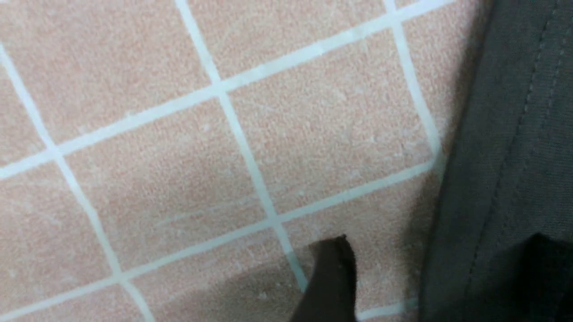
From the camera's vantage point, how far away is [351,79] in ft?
0.29

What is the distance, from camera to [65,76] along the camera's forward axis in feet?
0.29

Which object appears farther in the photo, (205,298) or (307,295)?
(205,298)

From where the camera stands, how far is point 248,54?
3.44 inches

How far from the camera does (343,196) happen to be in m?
0.10

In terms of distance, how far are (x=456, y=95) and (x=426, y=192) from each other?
2.3 centimetres

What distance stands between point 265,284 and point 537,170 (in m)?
0.07

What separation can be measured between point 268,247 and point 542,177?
0.213 ft

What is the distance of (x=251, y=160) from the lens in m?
0.09

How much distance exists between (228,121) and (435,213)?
0.05 m

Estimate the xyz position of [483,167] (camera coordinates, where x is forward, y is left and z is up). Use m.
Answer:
(0.090, -0.043, 0.000)

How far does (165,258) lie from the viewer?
0.329 feet

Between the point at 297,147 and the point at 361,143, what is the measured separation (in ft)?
0.05

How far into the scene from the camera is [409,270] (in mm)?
104

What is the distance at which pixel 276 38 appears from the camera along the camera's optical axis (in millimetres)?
87

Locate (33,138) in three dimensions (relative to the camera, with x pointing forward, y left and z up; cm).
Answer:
(9.1, 5.7, 0.6)

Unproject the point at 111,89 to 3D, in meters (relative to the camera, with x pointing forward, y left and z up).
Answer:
(0.088, 0.038, 0.017)

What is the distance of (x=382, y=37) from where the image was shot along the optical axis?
0.09 m

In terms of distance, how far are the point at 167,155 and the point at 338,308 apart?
0.05m
